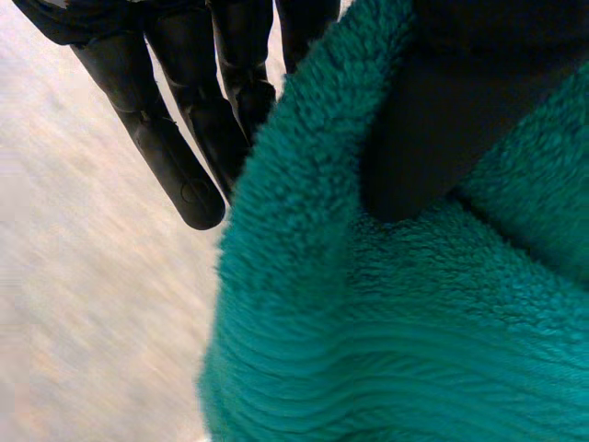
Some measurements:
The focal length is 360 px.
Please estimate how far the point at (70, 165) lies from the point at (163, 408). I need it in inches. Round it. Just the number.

13

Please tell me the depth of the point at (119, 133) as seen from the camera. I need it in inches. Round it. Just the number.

19

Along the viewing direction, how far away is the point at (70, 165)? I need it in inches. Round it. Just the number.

18

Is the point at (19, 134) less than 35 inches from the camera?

Yes.

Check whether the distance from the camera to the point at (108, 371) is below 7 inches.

No.

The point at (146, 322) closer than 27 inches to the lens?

Yes.

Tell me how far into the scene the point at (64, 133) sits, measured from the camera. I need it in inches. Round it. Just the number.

18

